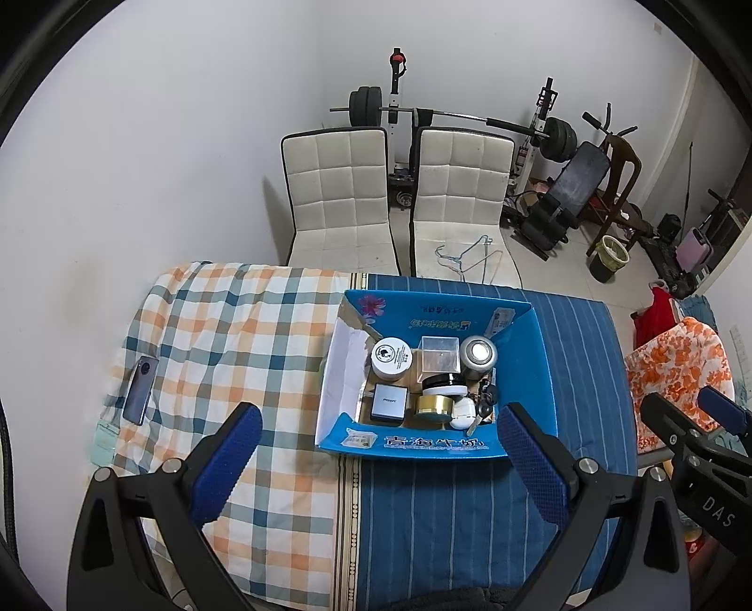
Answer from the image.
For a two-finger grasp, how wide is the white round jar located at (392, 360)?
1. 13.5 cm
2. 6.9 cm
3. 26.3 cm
2
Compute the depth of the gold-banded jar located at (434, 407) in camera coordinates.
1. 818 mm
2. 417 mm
2
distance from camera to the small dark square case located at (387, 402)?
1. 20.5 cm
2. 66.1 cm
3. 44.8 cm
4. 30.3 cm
3
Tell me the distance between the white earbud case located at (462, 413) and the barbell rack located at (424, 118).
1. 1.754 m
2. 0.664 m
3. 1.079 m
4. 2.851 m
1
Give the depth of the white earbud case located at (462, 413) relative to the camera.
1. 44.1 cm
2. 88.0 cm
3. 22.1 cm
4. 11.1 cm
1
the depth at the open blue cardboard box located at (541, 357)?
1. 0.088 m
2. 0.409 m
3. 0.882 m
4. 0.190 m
2
